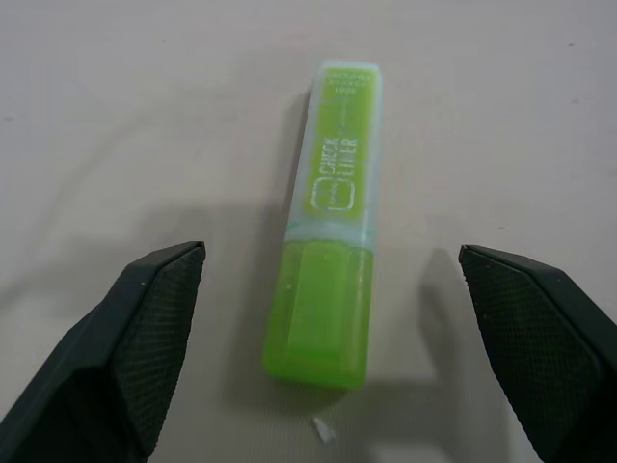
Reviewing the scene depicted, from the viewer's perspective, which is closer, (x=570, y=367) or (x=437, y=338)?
(x=570, y=367)

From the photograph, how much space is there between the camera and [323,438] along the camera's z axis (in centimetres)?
9.0

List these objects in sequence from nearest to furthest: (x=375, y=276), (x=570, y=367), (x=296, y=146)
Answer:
(x=570, y=367)
(x=375, y=276)
(x=296, y=146)

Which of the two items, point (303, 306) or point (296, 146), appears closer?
point (303, 306)

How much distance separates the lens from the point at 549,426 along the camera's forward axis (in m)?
0.067

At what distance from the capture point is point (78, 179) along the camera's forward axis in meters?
0.129

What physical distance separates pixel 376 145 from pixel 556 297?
6.3 centimetres

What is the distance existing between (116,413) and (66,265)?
2.81 inches

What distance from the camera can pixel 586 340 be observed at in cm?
6.0

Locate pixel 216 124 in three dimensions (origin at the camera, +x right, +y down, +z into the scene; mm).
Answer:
(-33, -39, 139)

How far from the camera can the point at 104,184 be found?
0.419 feet

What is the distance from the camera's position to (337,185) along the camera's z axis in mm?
103

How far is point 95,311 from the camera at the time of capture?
6.3 cm

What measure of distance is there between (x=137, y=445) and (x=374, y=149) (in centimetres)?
9.0

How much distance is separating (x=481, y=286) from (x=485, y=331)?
0.010 metres

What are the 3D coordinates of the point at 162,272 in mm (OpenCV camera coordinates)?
(-29, 8, 75)

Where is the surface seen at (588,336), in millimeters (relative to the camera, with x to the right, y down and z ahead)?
(45, 17, 60)

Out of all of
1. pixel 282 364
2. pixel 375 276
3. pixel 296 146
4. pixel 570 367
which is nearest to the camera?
pixel 570 367

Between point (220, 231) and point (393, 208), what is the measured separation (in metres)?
0.054

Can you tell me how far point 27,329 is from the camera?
107 mm

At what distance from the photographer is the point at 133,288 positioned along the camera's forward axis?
6.8 centimetres

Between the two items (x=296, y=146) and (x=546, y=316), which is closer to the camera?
(x=546, y=316)

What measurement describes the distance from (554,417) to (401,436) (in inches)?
1.41
